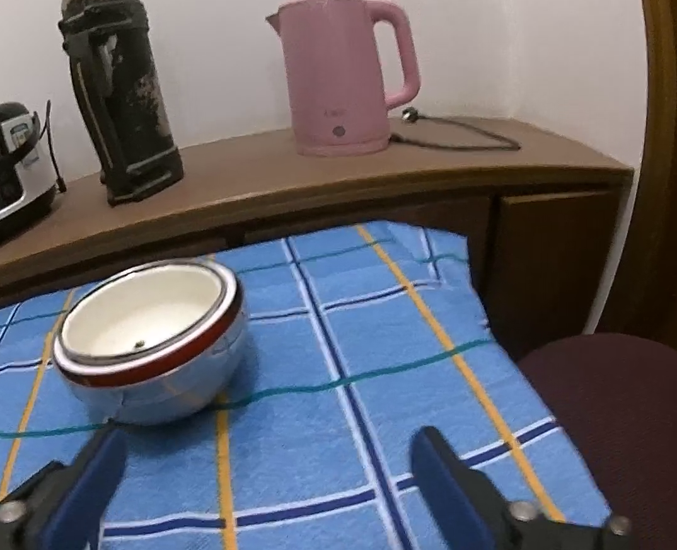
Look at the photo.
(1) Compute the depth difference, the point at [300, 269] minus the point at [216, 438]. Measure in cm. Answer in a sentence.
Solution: The camera's distance to the point at [300, 269] is greater than its distance to the point at [216, 438] by 15.1 centimeters.
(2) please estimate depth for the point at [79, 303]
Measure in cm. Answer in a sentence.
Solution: Measured from the camera, the point at [79, 303] is 21.6 centimeters away.
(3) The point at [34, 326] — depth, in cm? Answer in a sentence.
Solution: The camera's distance to the point at [34, 326] comes out to 29.4 centimeters.
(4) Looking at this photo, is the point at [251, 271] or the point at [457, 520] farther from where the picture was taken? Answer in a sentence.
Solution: Of the point at [251, 271] and the point at [457, 520], the one farther from the camera is the point at [251, 271].
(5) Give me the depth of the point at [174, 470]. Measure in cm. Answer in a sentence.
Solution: The camera's distance to the point at [174, 470] comes out to 18.0 centimeters.
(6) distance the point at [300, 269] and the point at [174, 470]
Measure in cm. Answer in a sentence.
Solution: The vector from the point at [300, 269] to the point at [174, 470] has a length of 21.2 centimeters.
